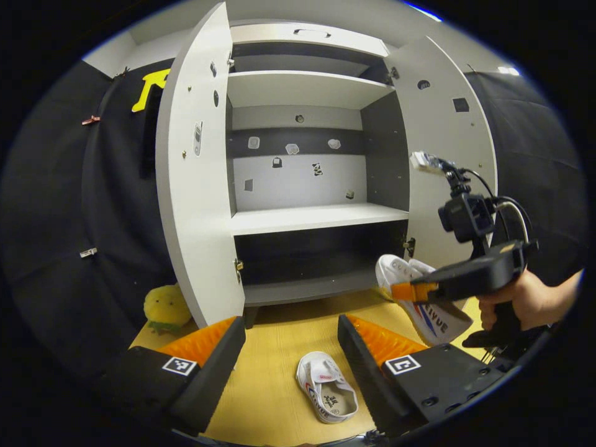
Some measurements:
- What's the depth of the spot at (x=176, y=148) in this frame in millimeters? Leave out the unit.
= 149
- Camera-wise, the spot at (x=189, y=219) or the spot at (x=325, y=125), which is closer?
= spot at (x=189, y=219)
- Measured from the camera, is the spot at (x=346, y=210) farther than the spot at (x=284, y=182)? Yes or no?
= No.
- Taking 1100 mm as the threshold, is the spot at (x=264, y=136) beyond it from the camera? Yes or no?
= No.
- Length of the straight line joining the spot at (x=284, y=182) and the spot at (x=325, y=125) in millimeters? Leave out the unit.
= 295
